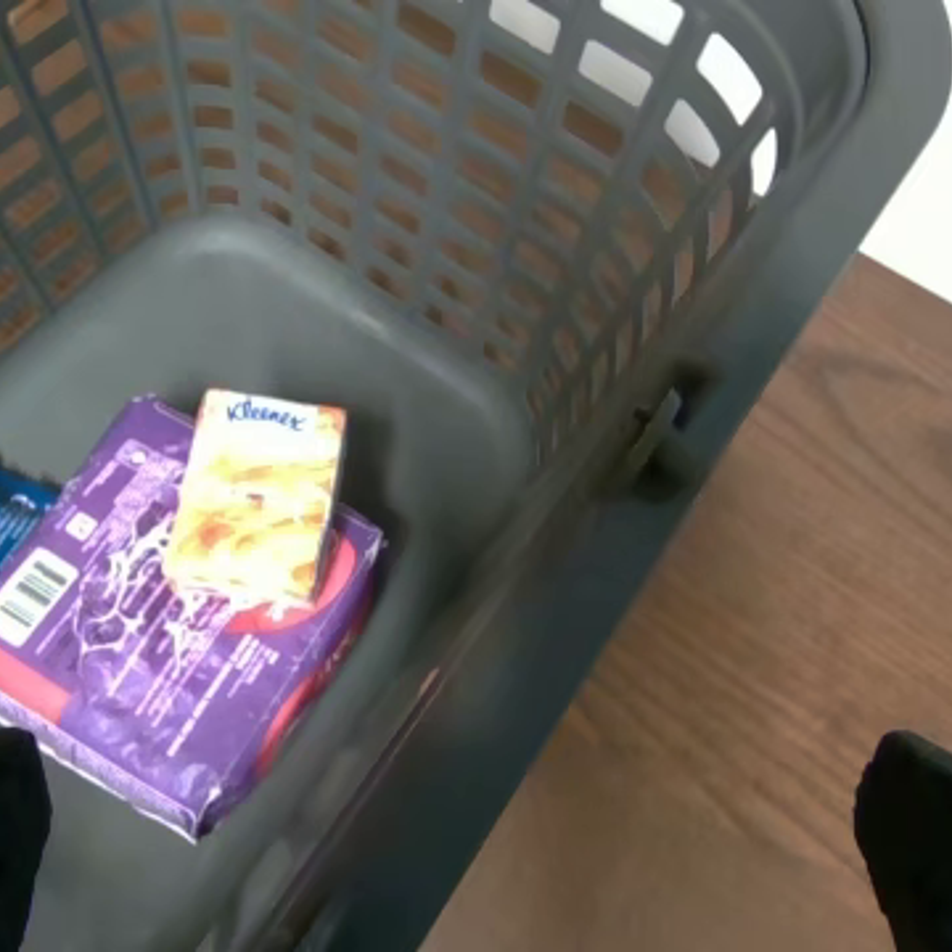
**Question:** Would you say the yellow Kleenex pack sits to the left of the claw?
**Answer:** Yes.

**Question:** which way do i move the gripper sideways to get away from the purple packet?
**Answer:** Right.

